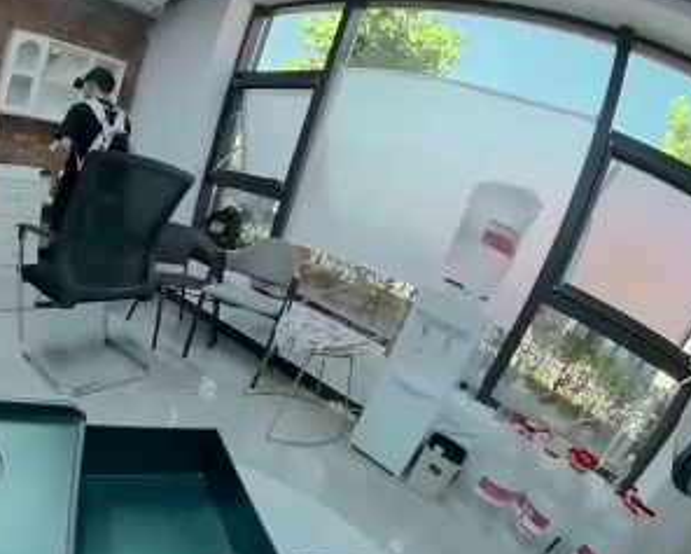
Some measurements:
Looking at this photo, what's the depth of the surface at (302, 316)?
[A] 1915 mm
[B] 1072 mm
[A] 1915 mm

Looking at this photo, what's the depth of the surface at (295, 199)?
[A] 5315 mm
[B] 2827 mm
[B] 2827 mm

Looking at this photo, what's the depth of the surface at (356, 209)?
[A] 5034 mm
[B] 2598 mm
[B] 2598 mm

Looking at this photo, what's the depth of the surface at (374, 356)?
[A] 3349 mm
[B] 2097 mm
[B] 2097 mm

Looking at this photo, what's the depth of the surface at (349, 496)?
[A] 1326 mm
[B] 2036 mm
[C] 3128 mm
[A] 1326 mm

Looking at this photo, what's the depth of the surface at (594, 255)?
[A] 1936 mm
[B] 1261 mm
[A] 1936 mm

